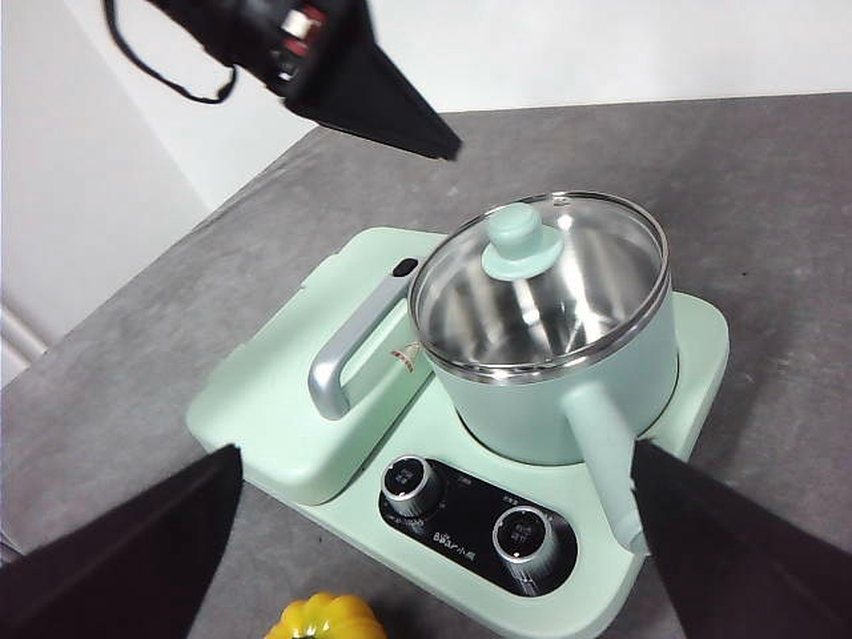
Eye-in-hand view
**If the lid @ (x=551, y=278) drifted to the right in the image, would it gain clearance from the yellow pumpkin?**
yes

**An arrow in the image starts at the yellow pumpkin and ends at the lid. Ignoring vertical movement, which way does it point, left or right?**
right

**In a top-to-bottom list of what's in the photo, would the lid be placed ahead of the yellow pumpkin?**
yes

